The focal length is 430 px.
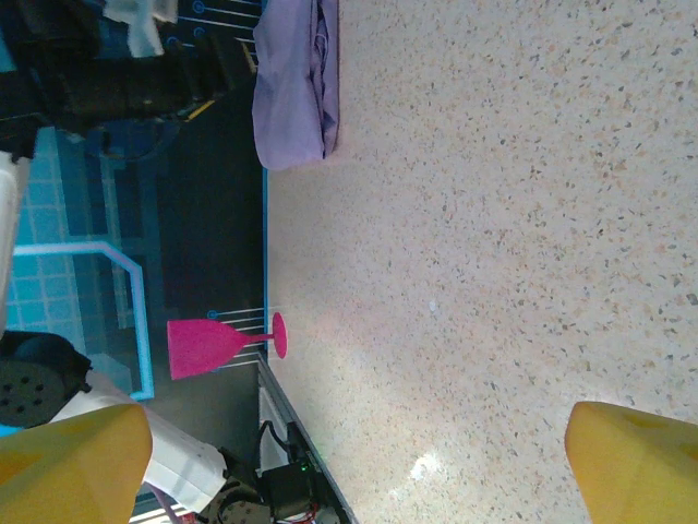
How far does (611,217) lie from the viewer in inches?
7.24

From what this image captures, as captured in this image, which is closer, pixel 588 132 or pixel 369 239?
pixel 588 132

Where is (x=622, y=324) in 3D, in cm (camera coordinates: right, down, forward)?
(11.7, 2.5, 18.3)

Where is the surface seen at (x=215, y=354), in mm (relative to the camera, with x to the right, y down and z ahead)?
(-202, 131, 636)

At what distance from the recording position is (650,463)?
6.8 cm

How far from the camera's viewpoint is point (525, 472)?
0.784 feet

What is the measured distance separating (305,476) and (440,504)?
11.25 inches

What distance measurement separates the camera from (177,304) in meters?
0.743

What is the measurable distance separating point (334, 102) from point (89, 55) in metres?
0.230

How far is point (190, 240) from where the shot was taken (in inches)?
28.53

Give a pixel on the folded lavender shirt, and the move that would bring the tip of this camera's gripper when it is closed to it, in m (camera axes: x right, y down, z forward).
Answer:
[297,76], offset (-0.060, -0.241, 0.370)

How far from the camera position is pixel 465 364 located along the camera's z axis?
0.280 metres

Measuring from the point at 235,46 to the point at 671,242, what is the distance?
43.4cm

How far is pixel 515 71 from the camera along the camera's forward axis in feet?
0.737

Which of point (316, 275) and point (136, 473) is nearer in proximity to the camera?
point (136, 473)

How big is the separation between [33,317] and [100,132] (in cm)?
30.2

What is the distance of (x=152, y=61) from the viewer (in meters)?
0.423

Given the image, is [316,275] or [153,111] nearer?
[153,111]
